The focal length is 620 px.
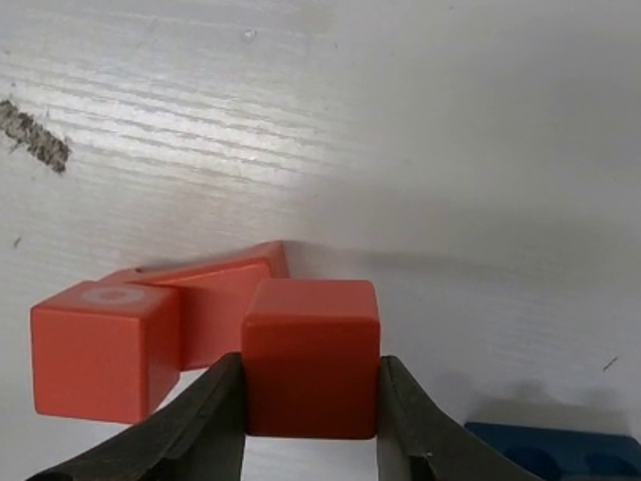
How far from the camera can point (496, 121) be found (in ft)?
0.632

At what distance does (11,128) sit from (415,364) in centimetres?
15.3

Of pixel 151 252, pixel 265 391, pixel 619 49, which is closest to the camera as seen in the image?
pixel 265 391

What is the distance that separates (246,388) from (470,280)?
9.6 cm

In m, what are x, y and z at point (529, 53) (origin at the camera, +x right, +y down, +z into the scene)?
(0.062, -0.056, 0.188)

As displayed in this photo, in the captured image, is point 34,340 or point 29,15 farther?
point 29,15

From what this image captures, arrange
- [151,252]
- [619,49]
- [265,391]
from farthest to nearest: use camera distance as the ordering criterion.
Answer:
[151,252]
[619,49]
[265,391]

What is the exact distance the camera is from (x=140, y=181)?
0.205 metres

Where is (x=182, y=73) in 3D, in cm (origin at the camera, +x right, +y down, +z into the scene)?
(-4.3, -5.1, 19.8)

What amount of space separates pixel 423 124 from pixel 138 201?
95 mm

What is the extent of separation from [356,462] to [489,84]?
0.440ft

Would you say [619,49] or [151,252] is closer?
[619,49]

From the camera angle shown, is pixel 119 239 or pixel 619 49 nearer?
pixel 619 49

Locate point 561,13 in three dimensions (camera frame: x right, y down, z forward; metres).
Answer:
(0.071, -0.067, 0.186)

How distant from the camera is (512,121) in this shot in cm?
19.2

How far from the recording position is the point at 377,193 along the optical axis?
0.653 ft

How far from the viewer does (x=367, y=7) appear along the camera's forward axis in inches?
7.48

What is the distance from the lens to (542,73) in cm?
18.9

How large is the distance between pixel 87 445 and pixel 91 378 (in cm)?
8.4

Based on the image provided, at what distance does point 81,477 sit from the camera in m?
0.074

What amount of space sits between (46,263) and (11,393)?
51 mm

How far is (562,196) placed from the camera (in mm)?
195

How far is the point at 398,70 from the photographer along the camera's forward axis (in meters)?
0.192
